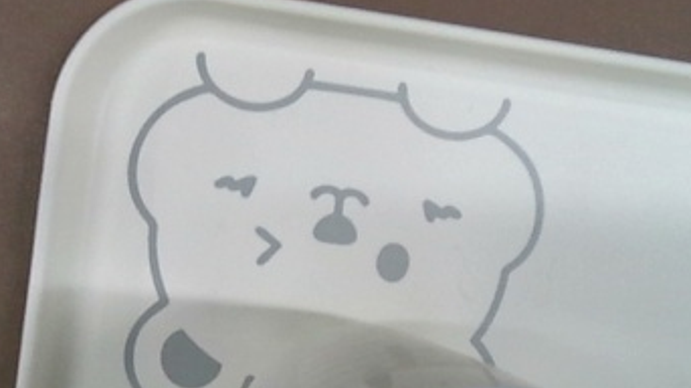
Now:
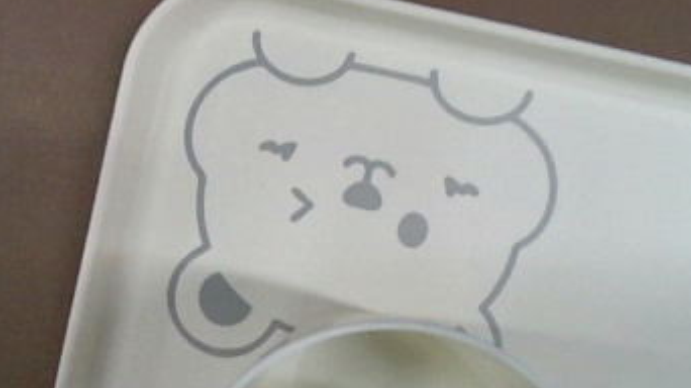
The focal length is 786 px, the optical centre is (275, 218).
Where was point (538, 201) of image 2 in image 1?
[525, 218]
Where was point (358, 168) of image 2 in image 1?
[328, 199]
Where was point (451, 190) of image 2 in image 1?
[431, 215]
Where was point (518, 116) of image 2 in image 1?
[496, 127]
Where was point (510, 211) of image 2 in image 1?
[495, 232]
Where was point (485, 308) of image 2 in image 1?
[478, 340]
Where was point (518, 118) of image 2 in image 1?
[496, 130]
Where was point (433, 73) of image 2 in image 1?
[401, 87]
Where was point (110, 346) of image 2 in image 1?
out of view
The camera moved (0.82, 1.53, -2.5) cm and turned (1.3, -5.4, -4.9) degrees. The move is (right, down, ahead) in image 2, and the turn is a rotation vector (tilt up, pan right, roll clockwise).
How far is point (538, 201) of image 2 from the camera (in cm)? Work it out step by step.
In image 1: (525, 218)
Lens distortion: small
With the camera's turn undone = (525, 218) rotated by (-1.3, 5.4, 4.9) degrees = (608, 262)
Parallax in x = 608 − 538 = 70 px
Pixels from centre = 608 − 275 = 333 px
Depth = (focal length × move right − pixels from centre × move ahead) / parallax = (786 × 0.82 − 333 × (-2.5)) / 70 = (644.52 − (-832.5)) / 70 = 1477.02 / 70 = 21.1 cm
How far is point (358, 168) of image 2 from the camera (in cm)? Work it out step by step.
In image 1: (328, 199)
Lens distortion: small
With the camera's turn undone = (328, 199) rotated by (-1.3, 5.4, 4.9) degrees = (404, 225)
Parallax in y = 225 − 168 = 57 px
Pixels from centre = 225 − 218 = 7 px
Depth = (focal length × move down − pixels from centre × move ahead) / parallax = (786 × 1.53 − 7 × (-2.5)) / 57 = (1202.58 − (-17.5)) / 57 = 1220.08 / 57 = 21.4 cm
